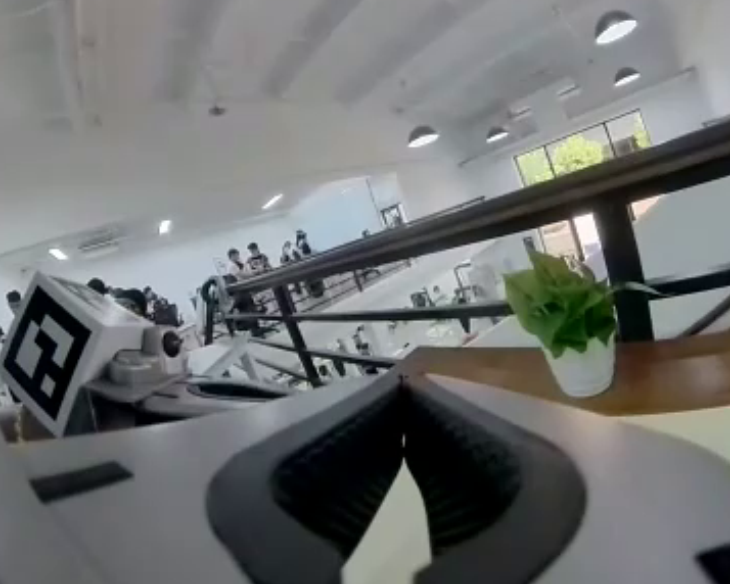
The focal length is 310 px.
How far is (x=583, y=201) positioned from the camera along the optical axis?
412mm

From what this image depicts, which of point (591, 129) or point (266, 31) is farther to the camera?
point (591, 129)

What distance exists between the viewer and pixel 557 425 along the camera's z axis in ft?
0.226

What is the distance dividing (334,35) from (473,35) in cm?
200.0

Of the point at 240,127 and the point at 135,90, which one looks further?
the point at 240,127

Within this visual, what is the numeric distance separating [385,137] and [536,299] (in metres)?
5.330

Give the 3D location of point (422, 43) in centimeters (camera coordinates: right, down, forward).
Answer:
(72.7, -339.0, 335.2)

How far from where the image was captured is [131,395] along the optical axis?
14.2cm

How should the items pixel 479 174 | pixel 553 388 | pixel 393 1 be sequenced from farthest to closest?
pixel 479 174, pixel 393 1, pixel 553 388

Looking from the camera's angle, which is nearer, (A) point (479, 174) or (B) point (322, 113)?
(B) point (322, 113)

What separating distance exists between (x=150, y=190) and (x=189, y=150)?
77.7 cm

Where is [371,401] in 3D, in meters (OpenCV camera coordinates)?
(0.002, 0.033, 0.095)

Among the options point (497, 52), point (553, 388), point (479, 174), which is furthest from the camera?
point (479, 174)

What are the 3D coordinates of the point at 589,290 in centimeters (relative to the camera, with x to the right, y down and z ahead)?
(26.4, 0.9, 31.5)

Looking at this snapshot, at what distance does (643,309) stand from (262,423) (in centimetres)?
57.7

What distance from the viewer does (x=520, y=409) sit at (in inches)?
3.13

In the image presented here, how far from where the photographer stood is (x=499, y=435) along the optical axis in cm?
6.9

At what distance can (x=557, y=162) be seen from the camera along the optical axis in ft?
15.384

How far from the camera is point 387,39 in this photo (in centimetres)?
321.9

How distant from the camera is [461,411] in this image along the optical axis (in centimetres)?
8.3

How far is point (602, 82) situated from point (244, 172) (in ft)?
20.362

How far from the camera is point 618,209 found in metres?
0.385

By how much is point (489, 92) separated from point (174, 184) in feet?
17.611
